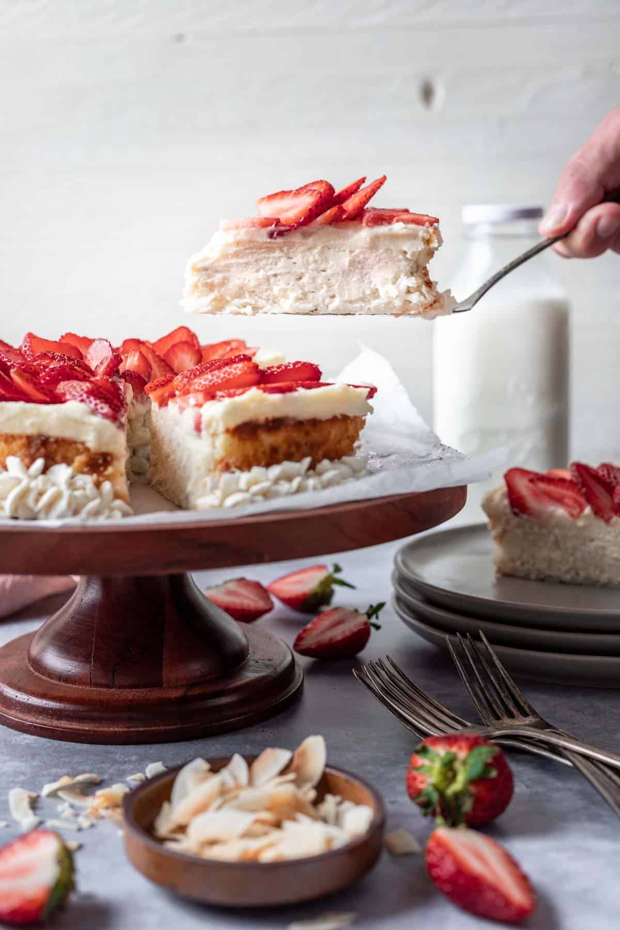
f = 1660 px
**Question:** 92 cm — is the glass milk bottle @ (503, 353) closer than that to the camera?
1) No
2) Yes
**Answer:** 1

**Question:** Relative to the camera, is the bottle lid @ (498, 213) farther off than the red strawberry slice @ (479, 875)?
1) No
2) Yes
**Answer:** 2

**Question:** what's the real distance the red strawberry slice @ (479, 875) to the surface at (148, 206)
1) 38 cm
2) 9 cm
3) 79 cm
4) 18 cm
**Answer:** 3

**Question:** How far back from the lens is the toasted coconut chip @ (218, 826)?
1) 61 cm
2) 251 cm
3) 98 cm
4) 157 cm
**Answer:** 1

